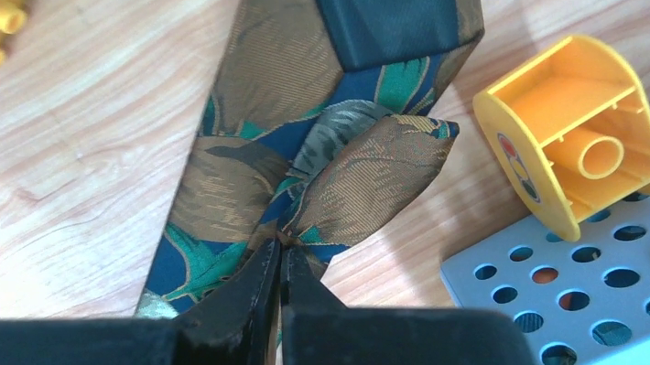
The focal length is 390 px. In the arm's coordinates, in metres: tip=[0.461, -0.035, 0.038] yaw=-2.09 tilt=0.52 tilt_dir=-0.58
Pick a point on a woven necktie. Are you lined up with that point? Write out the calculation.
Woven necktie: pixel (321, 149)
Where the gripper would land: (282, 233)
Gap right in the image ≈ 0.016 m
Gap up in the image ≈ 0.035 m
Image right, in the arm's axes = (cos(yaw), sin(yaw)) = (cos(-2.09), sin(-2.09)) = (-0.496, -0.868)
Image up, in the arm's axes = (-sin(yaw), cos(yaw)) = (0.868, -0.496)
Move = gap right × image right + gap up × image up = 0.016 × (-0.496, -0.868) + 0.035 × (0.868, -0.496) = (0.022, -0.031) m
New position = tip + move = (0.461, -0.035) + (0.022, -0.031) = (0.483, -0.066) m
Length of the move = √(0.022² + (-0.031)²) = 0.038 m
Lined up (within 0.02 m)? 0.038 ≥ 0.02, so no
